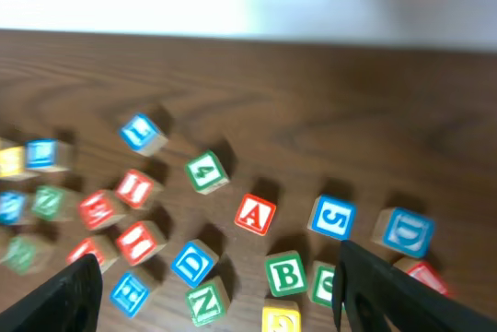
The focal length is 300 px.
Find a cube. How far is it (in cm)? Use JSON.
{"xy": [403, 230], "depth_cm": 23.7}
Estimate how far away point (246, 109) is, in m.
0.314
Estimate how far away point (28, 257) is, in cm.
30.3
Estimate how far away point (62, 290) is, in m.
0.074
